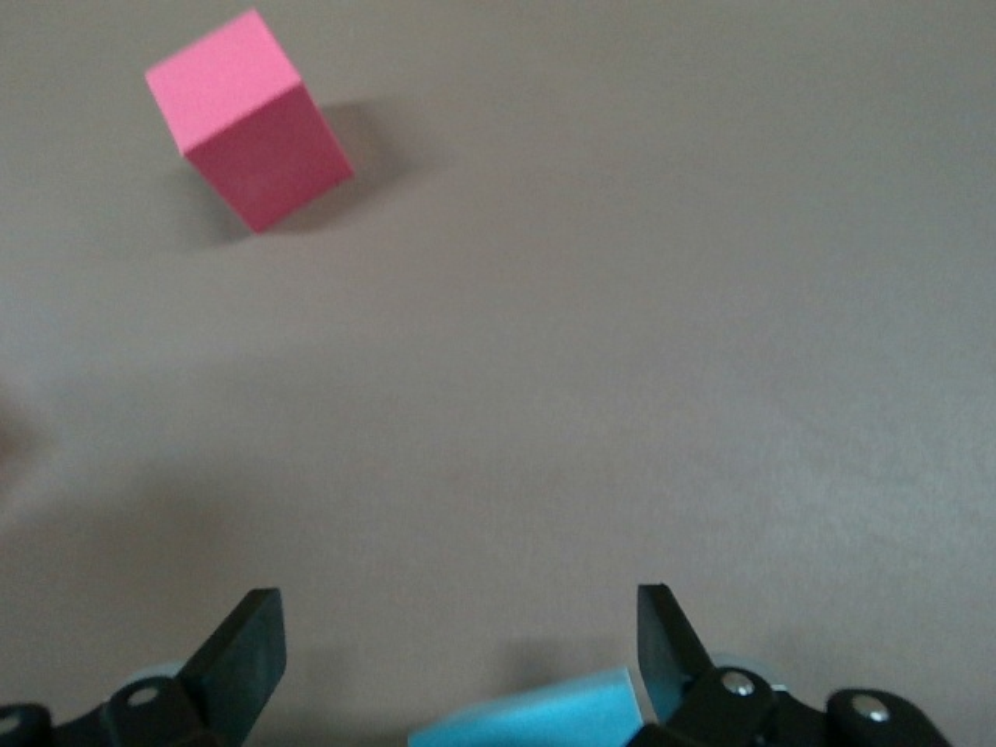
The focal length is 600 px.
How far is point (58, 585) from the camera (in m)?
0.251
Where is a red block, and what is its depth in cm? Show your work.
Pixel: (243, 117)
Edges: (189, 159), (305, 90)
Span in pixels = sqrt((305 - 189)^2 + (159 - 90)^2) = 135 px
True span ≈ 5.7 cm
Depth = focal length * true span / span in pixels = 600 * 5.7 / 135 = 25.3 cm
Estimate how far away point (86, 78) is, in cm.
37.6
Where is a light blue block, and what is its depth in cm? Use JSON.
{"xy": [589, 711], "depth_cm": 14.5}
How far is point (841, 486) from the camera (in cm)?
21.0
